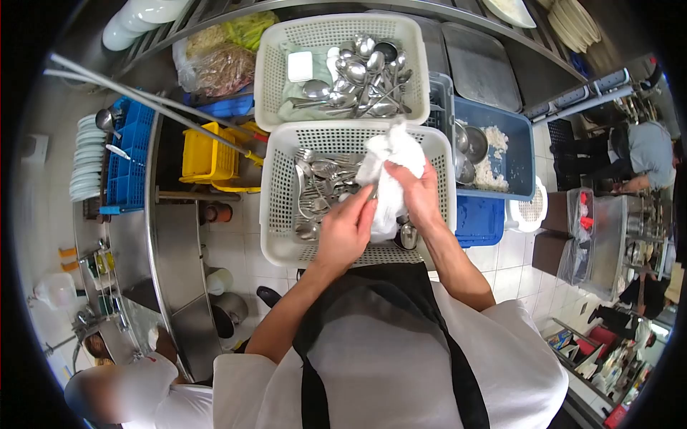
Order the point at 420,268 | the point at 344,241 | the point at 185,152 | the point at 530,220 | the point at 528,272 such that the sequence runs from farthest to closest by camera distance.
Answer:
the point at 528,272 > the point at 530,220 > the point at 185,152 > the point at 420,268 > the point at 344,241

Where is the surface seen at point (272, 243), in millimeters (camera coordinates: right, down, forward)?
(-166, 65, 431)

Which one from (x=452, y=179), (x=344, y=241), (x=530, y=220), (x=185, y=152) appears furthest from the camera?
(x=530, y=220)

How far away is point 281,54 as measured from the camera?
1.550 feet

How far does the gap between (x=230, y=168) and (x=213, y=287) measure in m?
0.825

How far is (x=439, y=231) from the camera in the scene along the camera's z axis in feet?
1.085

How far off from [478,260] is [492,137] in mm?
935

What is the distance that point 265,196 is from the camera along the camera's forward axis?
0.418 metres

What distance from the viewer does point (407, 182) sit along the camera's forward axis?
32.2cm

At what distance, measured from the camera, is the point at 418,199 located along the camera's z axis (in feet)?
1.060

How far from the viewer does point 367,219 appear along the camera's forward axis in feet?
1.100

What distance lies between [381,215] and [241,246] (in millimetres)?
1361

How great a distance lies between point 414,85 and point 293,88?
0.314 metres

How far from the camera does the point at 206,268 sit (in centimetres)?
132.4

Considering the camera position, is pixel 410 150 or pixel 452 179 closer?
pixel 410 150

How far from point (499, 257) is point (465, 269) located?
1.425 m

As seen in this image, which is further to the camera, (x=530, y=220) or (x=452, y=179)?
(x=530, y=220)

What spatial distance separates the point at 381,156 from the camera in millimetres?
344

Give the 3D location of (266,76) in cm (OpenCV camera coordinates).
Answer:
(-21.5, -33.4, 44.2)

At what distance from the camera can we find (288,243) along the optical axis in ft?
1.598

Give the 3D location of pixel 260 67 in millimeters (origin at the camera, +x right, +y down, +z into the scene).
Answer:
(-222, -346, 411)

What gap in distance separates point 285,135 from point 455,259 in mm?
413

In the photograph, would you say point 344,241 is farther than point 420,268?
No
